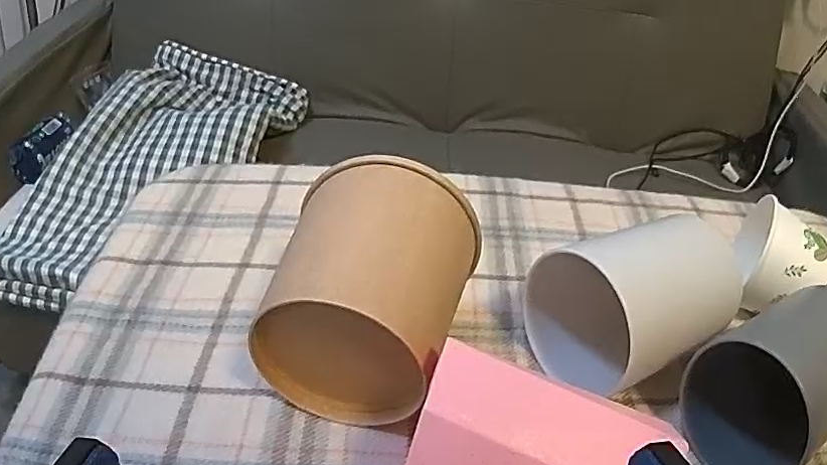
If I tell someone standing where the camera is to look left of the grey cup at [765, 392] to find the brown paper cup at [356, 310], is that correct advice?
(1) yes
(2) no
Answer:
(1)
If a hook dragged the white cup at [592, 319] horizontally until it lined up with the picture's centre, would it move left or right?
(1) right
(2) left
Answer:
(2)
Suppose the picture is spun 180°: on which side of the grey cup at [765, 392] does the brown paper cup at [356, 310] land, right or left?
(1) left
(2) right
Answer:
(2)
Say the white cup at [592, 319] is blown rightward. Does it drift toward the edge or the middle of the image?
(1) the middle
(2) the edge
Answer:
(2)
